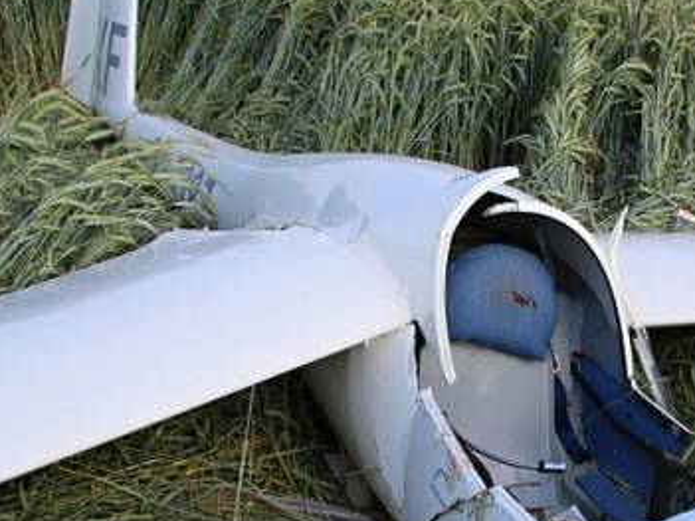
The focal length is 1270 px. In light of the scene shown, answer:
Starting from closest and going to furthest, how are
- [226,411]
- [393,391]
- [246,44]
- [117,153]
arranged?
1. [393,391]
2. [226,411]
3. [117,153]
4. [246,44]

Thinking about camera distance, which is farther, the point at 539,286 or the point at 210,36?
the point at 210,36

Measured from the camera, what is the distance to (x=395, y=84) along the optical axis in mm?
5521

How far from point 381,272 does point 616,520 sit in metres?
0.96

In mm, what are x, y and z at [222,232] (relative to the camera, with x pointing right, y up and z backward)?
(-406, 89, -4220)

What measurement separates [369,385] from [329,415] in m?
0.39

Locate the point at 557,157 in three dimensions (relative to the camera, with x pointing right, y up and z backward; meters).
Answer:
(0.83, 0.41, -4.98)

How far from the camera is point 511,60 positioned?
18.2ft

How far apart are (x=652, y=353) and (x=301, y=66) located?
265cm

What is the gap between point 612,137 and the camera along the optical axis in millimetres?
5405

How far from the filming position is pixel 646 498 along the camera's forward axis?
3488 mm

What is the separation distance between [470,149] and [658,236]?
1272 millimetres

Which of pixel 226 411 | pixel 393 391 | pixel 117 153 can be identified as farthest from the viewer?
pixel 117 153

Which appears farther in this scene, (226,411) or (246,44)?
(246,44)

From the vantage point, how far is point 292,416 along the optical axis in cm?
415

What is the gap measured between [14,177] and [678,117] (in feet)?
8.76

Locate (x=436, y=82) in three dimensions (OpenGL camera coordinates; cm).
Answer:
(39, 77, -550)

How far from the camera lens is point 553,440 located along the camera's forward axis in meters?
3.82

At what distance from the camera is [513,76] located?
223 inches

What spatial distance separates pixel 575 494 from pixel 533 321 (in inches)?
20.7

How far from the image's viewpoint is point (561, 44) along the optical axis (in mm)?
5418

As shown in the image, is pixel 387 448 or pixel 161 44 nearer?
pixel 387 448

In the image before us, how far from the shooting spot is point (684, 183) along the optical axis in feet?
16.3
